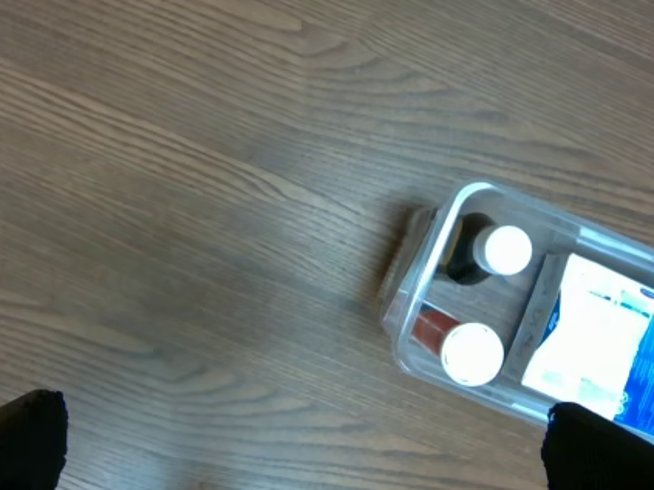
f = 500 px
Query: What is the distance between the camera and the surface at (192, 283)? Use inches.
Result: About 15.4 in.
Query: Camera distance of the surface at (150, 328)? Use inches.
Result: 15.3 in or so.
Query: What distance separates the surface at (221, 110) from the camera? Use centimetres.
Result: It's roughly 39.1 cm from the lens.
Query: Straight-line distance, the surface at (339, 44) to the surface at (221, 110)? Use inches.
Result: Roughly 4.3 in in a straight line.
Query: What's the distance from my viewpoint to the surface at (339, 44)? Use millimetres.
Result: About 403 mm from the camera.
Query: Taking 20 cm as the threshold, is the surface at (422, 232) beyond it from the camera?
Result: Yes
